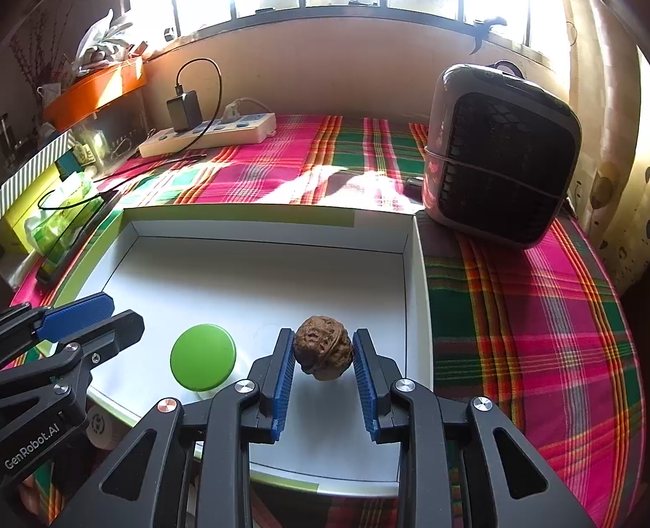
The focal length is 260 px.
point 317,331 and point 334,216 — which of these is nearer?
point 317,331

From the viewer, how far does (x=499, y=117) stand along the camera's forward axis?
0.115m

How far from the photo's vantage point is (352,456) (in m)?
0.095

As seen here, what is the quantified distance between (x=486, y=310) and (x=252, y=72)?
1.729ft

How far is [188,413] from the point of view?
0.214 feet

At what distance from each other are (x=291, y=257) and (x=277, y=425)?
121mm

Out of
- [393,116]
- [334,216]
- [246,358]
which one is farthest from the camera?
[393,116]

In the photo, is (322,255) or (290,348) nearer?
(290,348)

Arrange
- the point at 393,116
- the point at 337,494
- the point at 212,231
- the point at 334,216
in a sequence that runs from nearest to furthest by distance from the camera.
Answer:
the point at 337,494
the point at 334,216
the point at 212,231
the point at 393,116

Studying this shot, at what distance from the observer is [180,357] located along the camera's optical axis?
97mm

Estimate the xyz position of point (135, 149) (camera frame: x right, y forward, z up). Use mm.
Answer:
(-407, 410, 252)

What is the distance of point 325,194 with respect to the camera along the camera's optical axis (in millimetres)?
230

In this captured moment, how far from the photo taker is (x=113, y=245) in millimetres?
170

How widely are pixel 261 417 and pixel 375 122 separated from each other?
43.0 cm

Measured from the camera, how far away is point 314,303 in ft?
0.498

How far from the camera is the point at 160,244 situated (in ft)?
0.631

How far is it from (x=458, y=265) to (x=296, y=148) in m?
0.243

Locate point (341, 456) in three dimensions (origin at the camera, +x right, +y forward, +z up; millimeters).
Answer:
(8, 95, -88)

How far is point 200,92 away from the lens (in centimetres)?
41.6

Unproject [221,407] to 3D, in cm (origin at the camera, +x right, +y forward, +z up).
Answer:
(-3.1, 6.5, -4.3)

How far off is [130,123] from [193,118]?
0.234m

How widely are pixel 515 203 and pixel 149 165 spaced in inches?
18.83

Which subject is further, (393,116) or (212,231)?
(393,116)
